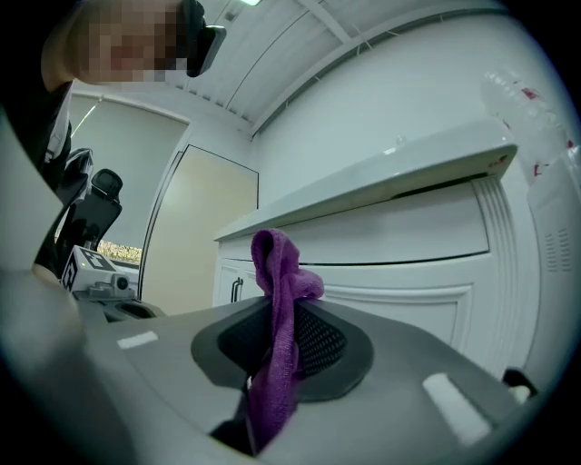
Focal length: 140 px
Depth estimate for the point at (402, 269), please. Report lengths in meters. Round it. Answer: That's 0.14 meters.
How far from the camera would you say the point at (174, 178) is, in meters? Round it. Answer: It's 0.95 meters away.
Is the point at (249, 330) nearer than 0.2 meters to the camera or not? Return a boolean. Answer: true
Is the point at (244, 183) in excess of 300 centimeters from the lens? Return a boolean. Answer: false
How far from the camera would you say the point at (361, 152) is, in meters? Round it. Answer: Around 0.70 meters.
